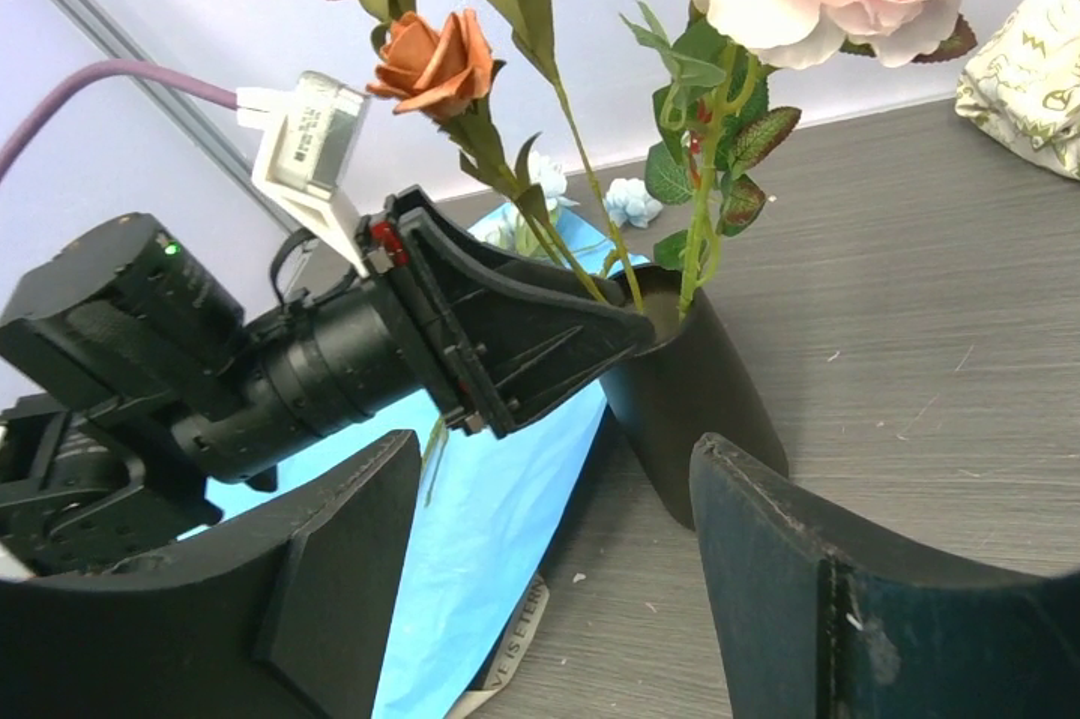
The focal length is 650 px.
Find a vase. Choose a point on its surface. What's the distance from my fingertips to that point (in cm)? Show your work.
Where the fingertips would meet: at (549, 446), depth ≈ 14.9 cm
Vase: at (684, 395), depth ≈ 36.1 cm
Forward = object depth − fingertip depth = 36.1 − 14.9 = 21.2 cm
Right of the fingertips ≈ 7.0 cm
Down from the fingertips ≈ -0.2 cm
Total distance = √(forward² + right² + down²) = √(21.2² + 7.0² + (-0.2)²) = 22.3 cm
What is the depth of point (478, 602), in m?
0.514
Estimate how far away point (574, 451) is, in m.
0.574
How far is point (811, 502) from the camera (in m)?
0.099
